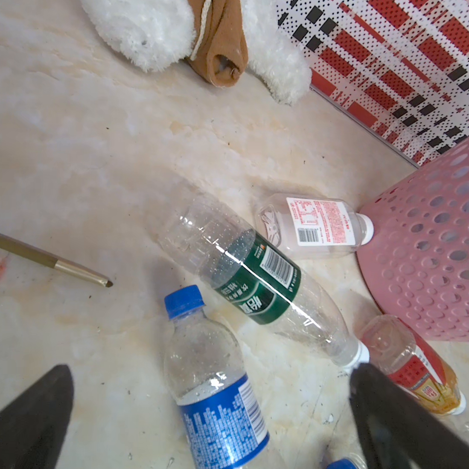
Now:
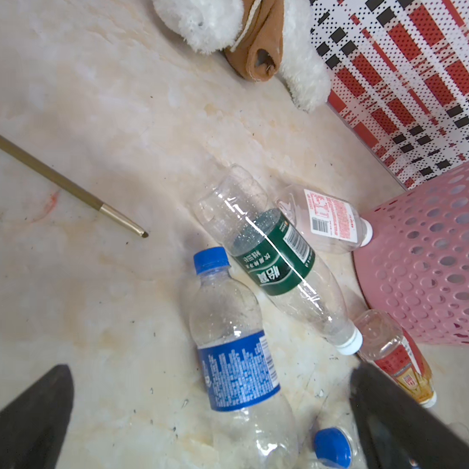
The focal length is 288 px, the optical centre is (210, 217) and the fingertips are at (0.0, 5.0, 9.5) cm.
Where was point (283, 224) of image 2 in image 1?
[258, 248]
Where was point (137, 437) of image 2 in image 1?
out of view
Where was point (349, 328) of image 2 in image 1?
[353, 345]
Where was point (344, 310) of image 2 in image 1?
[344, 327]
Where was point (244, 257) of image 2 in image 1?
[222, 290]
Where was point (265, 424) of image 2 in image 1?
out of view
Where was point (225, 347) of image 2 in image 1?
[200, 405]
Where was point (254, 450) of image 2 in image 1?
out of view
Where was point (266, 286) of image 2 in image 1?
[251, 316]
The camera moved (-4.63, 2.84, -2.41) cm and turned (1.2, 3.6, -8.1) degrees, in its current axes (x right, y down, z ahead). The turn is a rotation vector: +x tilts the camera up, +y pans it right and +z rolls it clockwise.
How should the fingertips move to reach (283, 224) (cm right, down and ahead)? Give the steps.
Match in image 1: (258, 248)
Lens distortion: small
Without the rotation = (258, 248) rotated by (-1.2, -3.6, 8.1) degrees = (235, 259)
Parallax in x = 235 − 283 = -48 px
Pixels from centre = 235 − 210 = 25 px
Depth = (focal length × move right − pixels from centre × move ahead) ÷ parallax = (288 × (-4.63) − 25 × (-2.41)) ÷ (-48) = (-1333.44 − (-60.25)) ÷ (-48) = -1273.19 ÷ (-48) = 26.5 cm
Right of the camera = (x − centre x) × depth ÷ focal length = (283 − 210) × 26.5 ÷ 288 = 6.7 cm
Down from the camera = (y − centre y) × depth ÷ focal length = (224 − 217) × 26.5 ÷ 288 = 0.6 cm
Offset = (right, down, depth) − fingertips = (6.7, 0.6, 26.5) − (0.0, 5.0, 9.5) = (6.7, -4.4, 17.0) cm
Between the fingers? no
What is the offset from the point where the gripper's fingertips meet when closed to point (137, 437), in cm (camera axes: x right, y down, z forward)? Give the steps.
Match in image 1: out of view, so can't triangulate
Depth by eye ≈ 20.4 cm
Right of the camera ≈ -5.3 cm
Down from the camera ≈ 14.6 cm
Offset = (right, down, depth) − fingertips = (-5.3, 14.6, 20.4) − (0.0, 5.0, 9.5) = (-5.3, 9.6, 10.9) cm
Between the fingers? no
